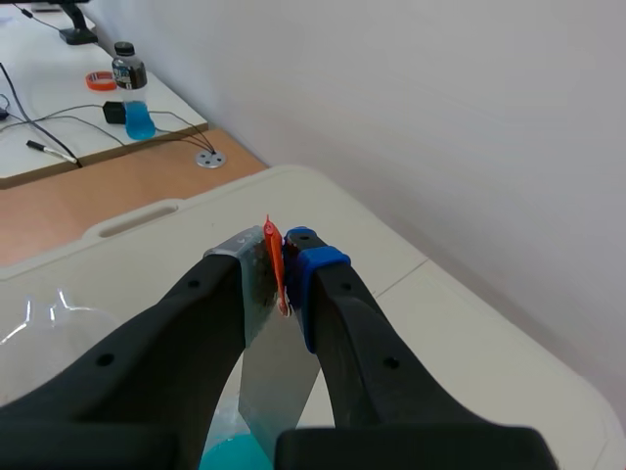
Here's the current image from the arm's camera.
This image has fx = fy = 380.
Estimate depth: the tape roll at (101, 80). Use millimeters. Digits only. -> 1098
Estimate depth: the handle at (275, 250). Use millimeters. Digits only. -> 121
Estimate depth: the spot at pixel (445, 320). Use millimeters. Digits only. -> 435
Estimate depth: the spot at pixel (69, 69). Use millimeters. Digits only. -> 1140
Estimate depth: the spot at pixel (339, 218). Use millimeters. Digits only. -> 532
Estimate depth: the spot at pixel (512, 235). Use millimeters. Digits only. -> 548
